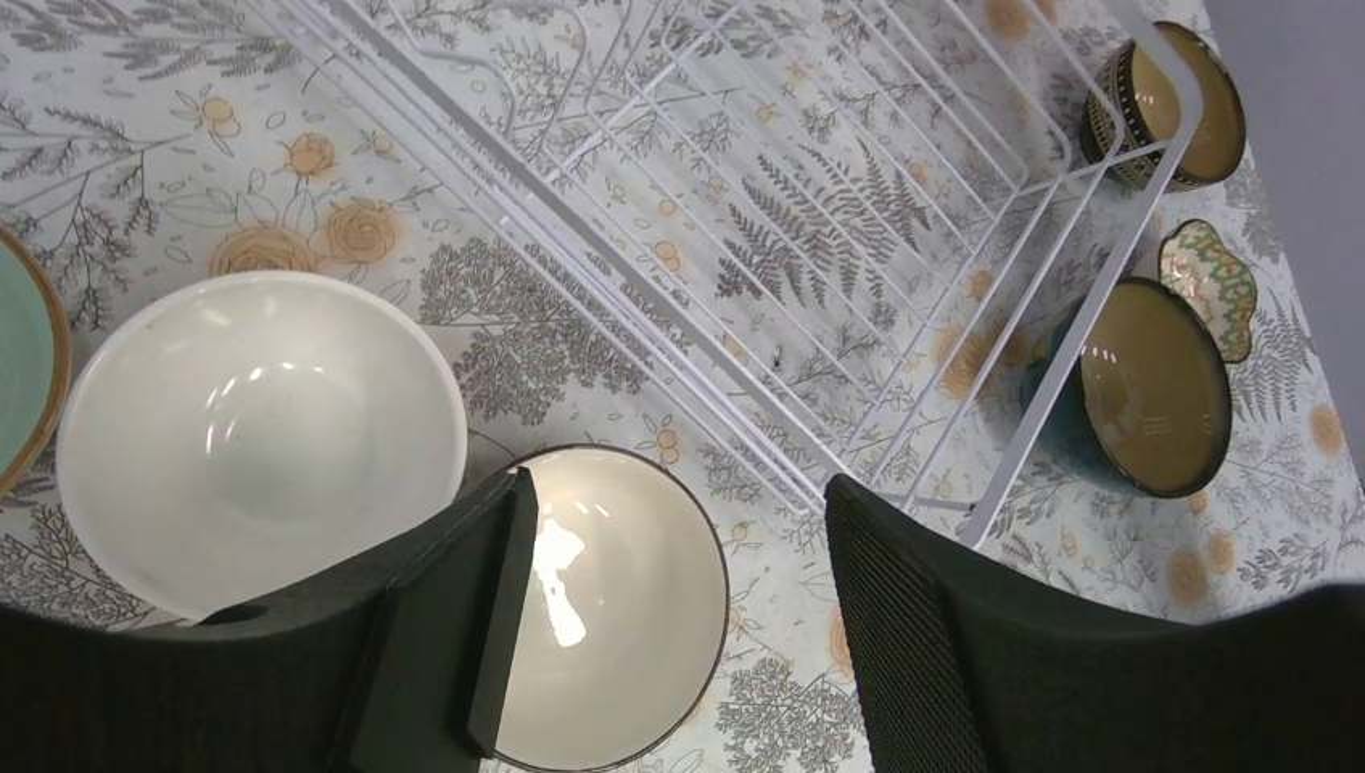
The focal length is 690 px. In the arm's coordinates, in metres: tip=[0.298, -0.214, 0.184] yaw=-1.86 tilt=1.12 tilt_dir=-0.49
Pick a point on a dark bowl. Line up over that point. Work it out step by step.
Dark bowl: at (1140, 419)
Where the gripper would land: (530, 511)
Offset right in the image ≈ 0.356 m
Offset up in the image ≈ 0.060 m
Image right, in the arm's axes = (cos(yaw), sin(yaw)) = (cos(-1.86), sin(-1.86)) = (-0.285, -0.958)
Image up, in the arm's axes = (-sin(yaw), cos(yaw)) = (0.958, -0.285)
Move = offset right * image right + offset up * image up = 0.356 * (-0.285, -0.958) + 0.060 * (0.958, -0.285) = (-0.044, -0.358) m
Goal = tip + move = (0.298, -0.214) + (-0.044, -0.358) = (0.254, -0.572) m
Distance to move = sqrt((-0.044)^2 + (-0.358)^2) = 0.361 m
Lined up before the move (within 0.02 m)? 0.361 >= 0.02, so no
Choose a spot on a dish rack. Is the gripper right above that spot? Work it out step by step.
Dish rack: at (808, 264)
Where the gripper would land: (530, 511)
Offset right in the image ≈ 0.145 m
Offset up in the image ≈ 0.137 m
Image right, in the arm's axes = (cos(yaw), sin(yaw)) = (cos(-1.86), sin(-1.86)) = (-0.285, -0.958)
Image up, in the arm's axes = (-sin(yaw), cos(yaw)) = (0.958, -0.285)
Move = offset right * image right + offset up * image up = 0.145 * (-0.285, -0.958) + 0.137 * (0.958, -0.285) = (0.090, -0.178) m
Goal = tip + move = (0.298, -0.214) + (0.090, -0.178) = (0.388, -0.392) m
Distance to move = sqrt(0.090^2 + (-0.178)^2) = 0.199 m
Lined up (within 0.02 m)? 0.199 >= 0.02, so no
